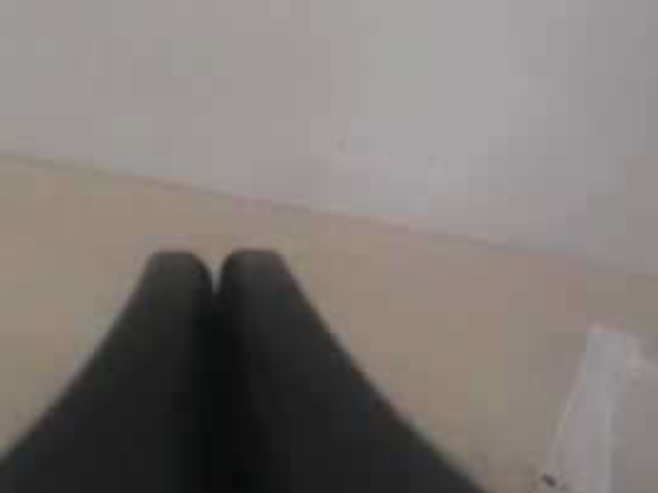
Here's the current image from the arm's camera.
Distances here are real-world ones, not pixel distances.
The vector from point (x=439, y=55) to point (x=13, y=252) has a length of twenty-two centimetres.
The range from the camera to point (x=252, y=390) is nine centimetres.
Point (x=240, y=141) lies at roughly fifty-nine centimetres from the camera.
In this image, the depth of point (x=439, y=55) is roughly fifty-seven centimetres.
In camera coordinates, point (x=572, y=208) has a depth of sixty-one centimetres.
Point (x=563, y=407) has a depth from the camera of fifty centimetres.
